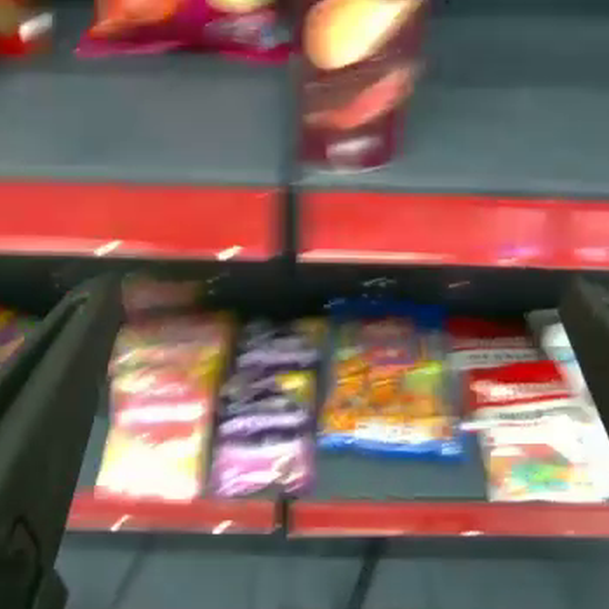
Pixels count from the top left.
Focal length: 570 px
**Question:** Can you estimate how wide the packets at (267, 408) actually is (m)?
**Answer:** 0.117 m

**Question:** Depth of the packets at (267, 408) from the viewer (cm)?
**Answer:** 68.5 cm

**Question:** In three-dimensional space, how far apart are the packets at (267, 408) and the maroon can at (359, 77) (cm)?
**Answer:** 46.0 cm

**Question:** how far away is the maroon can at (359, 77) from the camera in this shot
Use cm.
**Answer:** 29.6 cm

